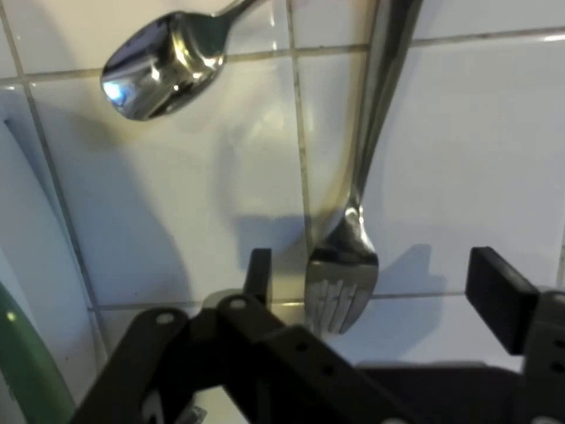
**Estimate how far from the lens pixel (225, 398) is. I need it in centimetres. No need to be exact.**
Maybe 24 centimetres.

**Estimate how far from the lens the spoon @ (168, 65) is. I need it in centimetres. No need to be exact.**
Maybe 16 centimetres.

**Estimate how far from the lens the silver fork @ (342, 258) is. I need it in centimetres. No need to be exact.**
Maybe 19 centimetres.

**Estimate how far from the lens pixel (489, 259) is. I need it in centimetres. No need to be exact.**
Maybe 15 centimetres.

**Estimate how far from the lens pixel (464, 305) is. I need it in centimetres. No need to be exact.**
Maybe 20 centimetres.

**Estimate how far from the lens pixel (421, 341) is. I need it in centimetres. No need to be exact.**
Maybe 21 centimetres.

